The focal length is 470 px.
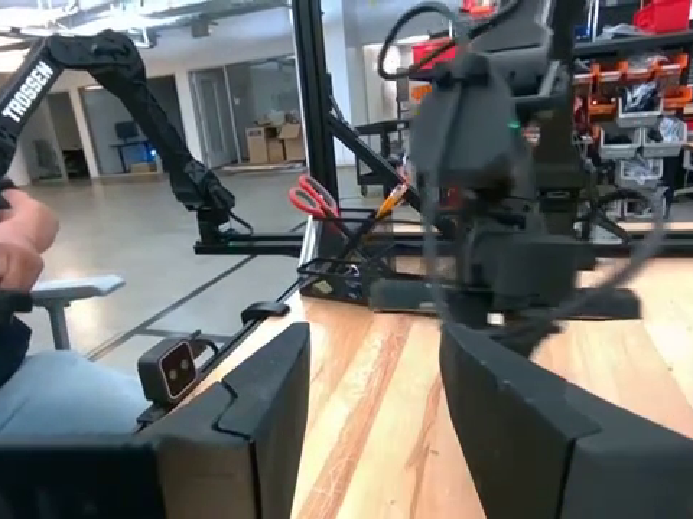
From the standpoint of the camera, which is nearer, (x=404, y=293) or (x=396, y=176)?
(x=404, y=293)

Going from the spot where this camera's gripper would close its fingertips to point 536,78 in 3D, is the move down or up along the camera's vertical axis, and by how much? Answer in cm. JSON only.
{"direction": "up", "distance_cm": 14.6}

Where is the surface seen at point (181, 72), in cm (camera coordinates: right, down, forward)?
(-172.9, -195.2, 480.4)

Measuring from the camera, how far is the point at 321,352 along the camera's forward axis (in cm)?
50.1

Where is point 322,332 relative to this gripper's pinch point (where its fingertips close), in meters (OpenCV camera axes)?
(-0.035, 0.066, 0.436)

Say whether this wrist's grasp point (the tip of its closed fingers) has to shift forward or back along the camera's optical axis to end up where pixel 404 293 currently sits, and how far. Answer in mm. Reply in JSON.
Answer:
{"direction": "forward", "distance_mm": 207}

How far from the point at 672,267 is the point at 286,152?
467.7 cm

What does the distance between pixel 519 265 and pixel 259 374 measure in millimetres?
231

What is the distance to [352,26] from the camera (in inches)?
175.71

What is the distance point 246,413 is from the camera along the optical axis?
0.064 m

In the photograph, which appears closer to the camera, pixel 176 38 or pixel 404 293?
pixel 404 293

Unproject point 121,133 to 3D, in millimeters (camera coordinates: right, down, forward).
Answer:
(-2422, -1361, 4932)

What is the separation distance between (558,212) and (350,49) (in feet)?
14.060

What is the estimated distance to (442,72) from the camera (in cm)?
28.8

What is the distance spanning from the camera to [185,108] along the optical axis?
4.914m

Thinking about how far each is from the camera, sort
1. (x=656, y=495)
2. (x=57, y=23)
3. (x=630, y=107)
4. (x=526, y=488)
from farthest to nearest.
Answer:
(x=57, y=23)
(x=630, y=107)
(x=526, y=488)
(x=656, y=495)

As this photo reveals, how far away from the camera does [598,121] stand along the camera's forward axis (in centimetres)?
206.7

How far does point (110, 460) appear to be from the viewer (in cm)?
3.4

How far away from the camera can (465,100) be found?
0.280 metres

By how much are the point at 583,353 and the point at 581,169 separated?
0.319m

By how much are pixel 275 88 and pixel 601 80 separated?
3.529 m

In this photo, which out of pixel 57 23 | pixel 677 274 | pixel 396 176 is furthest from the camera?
pixel 57 23

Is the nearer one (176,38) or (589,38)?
(589,38)

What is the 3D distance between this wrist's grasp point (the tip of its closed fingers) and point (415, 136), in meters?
0.209

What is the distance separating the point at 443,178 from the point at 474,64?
0.071 meters

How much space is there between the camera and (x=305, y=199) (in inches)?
29.43

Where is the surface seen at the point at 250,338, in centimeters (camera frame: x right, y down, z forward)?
(-11.4, 9.3, 54.7)
